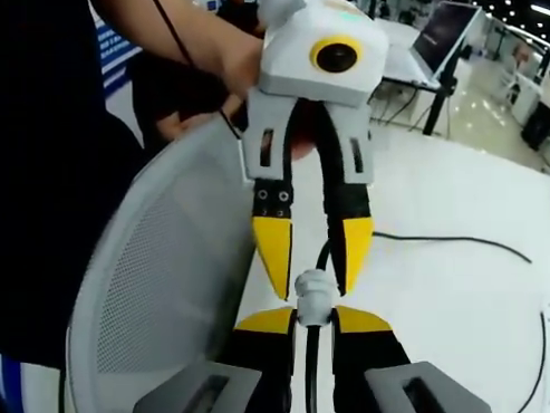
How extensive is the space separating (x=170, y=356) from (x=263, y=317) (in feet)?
0.76

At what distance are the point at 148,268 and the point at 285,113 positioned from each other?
0.738ft

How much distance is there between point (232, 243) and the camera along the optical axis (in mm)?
345

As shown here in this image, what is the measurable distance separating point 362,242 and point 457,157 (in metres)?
0.54

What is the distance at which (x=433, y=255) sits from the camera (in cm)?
31.7

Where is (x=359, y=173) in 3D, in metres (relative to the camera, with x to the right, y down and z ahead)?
(0.053, -0.020, 0.140)

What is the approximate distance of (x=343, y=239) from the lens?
0.14 meters

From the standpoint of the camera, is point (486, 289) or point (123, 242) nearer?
point (123, 242)

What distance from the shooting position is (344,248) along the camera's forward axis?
0.436 feet

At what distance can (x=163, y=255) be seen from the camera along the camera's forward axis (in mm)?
259

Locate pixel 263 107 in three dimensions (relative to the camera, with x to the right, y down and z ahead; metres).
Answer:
(-0.008, -0.061, 0.138)

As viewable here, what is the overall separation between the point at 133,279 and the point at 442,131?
252.7 cm

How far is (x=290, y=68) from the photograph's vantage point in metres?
0.11

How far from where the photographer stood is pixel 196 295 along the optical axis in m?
0.29

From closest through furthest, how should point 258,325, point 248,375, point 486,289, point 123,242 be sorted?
point 248,375
point 258,325
point 123,242
point 486,289

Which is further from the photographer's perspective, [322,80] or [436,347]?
[436,347]

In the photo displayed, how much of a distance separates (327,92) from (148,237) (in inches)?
9.33

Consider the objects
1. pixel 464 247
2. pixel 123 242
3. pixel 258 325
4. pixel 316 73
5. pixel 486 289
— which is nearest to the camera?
pixel 258 325

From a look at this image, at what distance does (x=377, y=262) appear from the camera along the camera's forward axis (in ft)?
1.05

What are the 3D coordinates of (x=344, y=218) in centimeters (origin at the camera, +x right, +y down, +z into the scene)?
(4.0, 0.7, 13.3)

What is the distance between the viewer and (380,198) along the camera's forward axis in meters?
0.40

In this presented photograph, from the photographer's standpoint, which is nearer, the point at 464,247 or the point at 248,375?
the point at 248,375

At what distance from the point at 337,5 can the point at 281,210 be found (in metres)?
0.12
